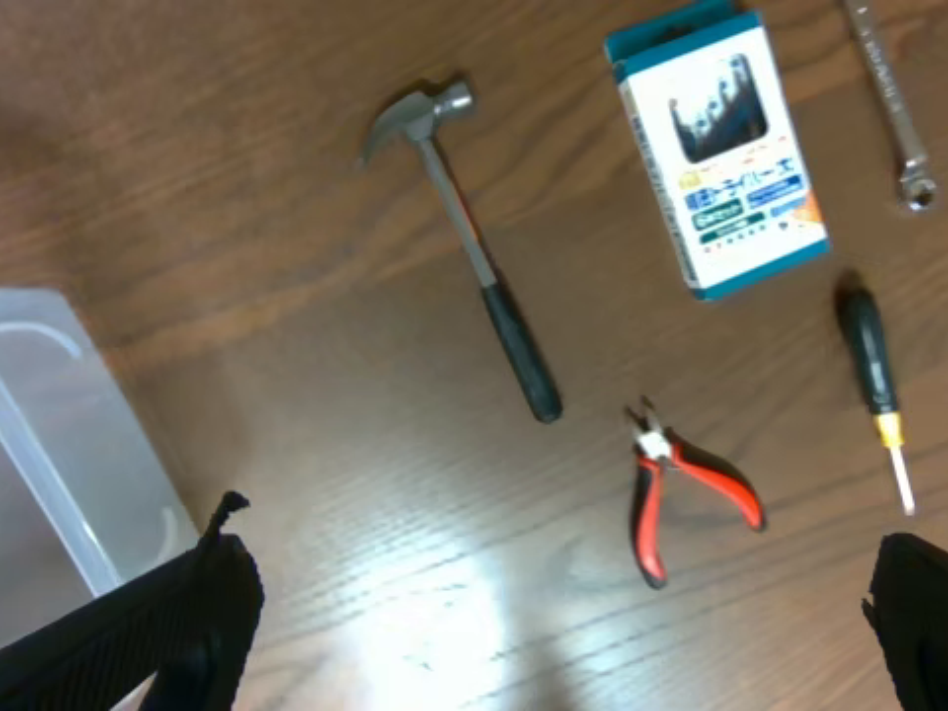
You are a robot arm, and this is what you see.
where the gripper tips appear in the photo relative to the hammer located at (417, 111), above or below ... Below.
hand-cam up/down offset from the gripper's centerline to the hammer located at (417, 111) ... Up: 4.8 cm.
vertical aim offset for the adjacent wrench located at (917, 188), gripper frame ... Up: 0.4 cm.
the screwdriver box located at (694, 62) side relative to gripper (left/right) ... Right.
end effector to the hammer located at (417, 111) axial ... 26.5 cm.
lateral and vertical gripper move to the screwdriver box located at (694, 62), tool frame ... Right: 6.7 cm and up: 7.1 cm.
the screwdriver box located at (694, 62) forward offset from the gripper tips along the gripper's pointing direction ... 28.5 cm.
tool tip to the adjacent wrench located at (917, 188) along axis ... 30.5 cm.
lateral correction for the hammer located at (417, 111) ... Left.
